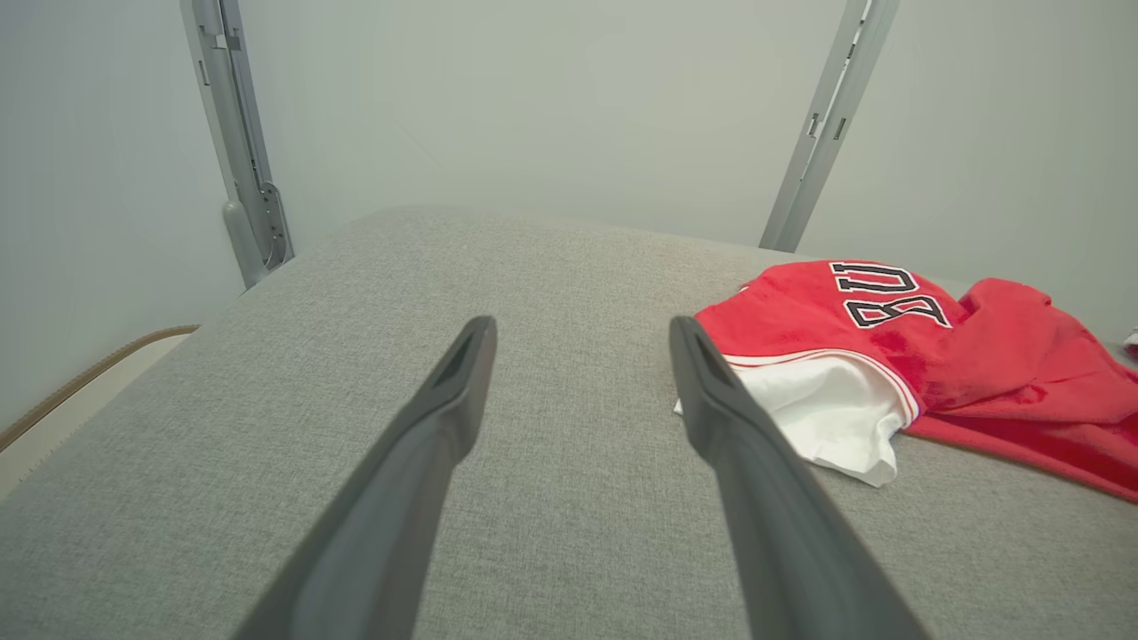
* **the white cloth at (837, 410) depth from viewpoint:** 10 inches.
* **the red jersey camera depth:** 10 inches.
